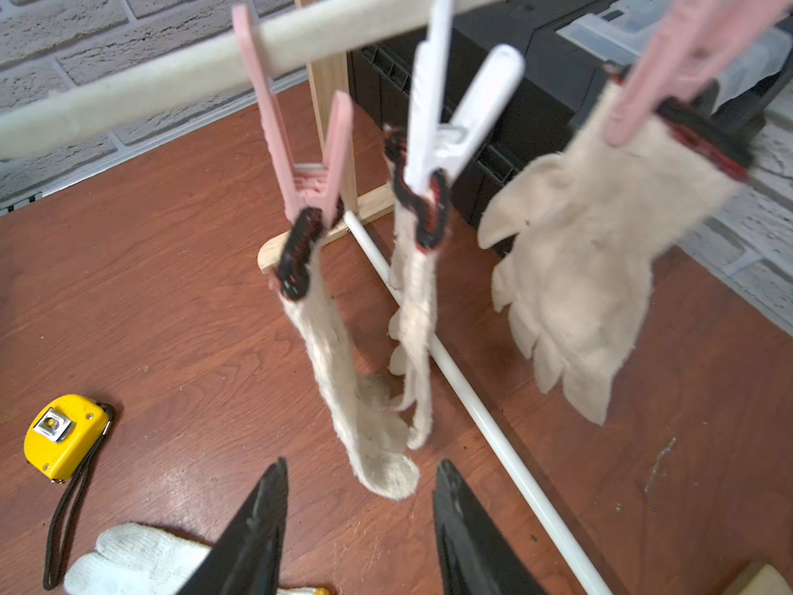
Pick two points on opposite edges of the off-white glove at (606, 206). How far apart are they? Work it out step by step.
True size: about 15.5 cm
Edge pixels: (523, 353), (657, 118)
Apparent size = sqrt((657 - 523)^2 + (353 - 118)^2) = 271 px
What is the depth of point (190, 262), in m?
0.384
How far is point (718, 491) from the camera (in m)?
0.254
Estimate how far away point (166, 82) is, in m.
0.107
